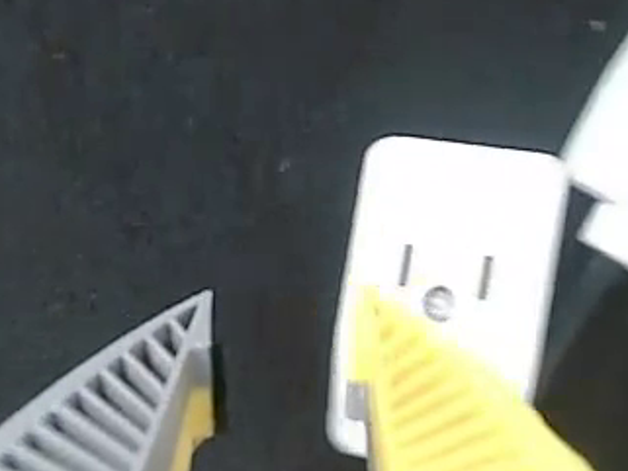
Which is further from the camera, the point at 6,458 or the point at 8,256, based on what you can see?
the point at 8,256

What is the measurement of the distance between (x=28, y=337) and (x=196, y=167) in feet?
0.143

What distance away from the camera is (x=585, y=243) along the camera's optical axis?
152 mm

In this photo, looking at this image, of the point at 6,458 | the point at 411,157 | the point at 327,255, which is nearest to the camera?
the point at 6,458

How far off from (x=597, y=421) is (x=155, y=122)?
0.094 meters

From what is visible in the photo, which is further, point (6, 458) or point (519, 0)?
point (519, 0)

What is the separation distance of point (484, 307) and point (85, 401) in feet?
0.203

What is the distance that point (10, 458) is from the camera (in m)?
0.097

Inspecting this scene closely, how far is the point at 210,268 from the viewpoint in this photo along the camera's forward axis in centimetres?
16.1

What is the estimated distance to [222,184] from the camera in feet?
0.529

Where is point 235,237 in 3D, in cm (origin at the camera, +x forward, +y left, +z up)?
(16.1, 1.4, 0.0)

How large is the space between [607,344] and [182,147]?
0.082 meters

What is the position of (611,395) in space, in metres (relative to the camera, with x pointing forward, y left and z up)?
(0.157, -0.050, -0.027)

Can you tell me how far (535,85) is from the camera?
0.524 ft

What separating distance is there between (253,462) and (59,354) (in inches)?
1.57

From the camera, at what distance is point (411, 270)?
0.139 m

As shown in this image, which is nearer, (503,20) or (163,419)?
(163,419)

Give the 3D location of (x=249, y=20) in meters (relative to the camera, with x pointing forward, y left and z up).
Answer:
(0.162, 0.012, 0.040)

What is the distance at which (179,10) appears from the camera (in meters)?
0.163

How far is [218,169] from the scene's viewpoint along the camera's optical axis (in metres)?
0.161

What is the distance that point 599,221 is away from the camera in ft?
0.475

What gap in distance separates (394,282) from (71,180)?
0.211 feet

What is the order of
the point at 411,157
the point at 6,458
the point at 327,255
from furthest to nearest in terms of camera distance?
the point at 327,255, the point at 411,157, the point at 6,458
